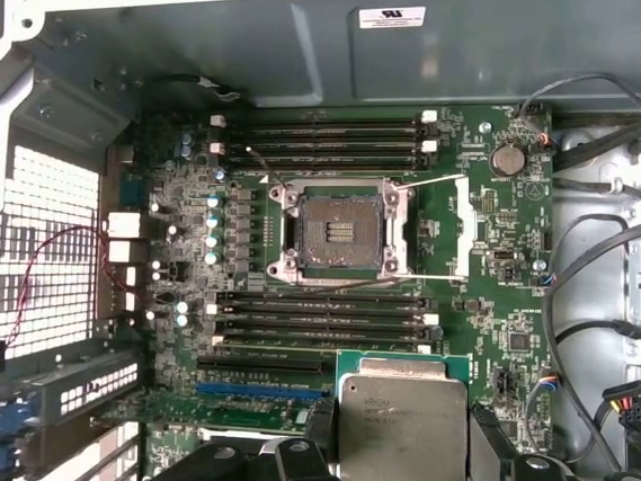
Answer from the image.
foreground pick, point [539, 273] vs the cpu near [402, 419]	The cpu near [402, 419]
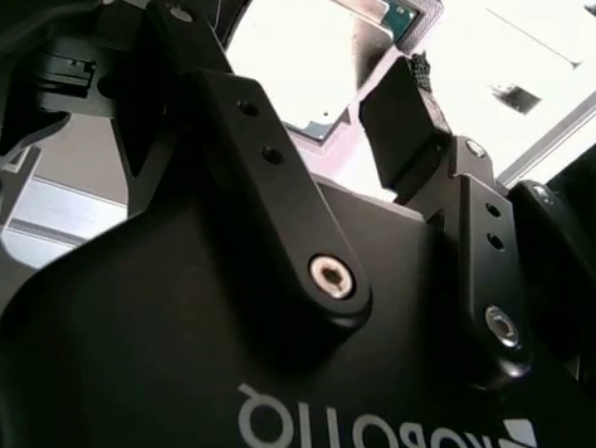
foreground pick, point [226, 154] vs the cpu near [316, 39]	Point [226, 154]
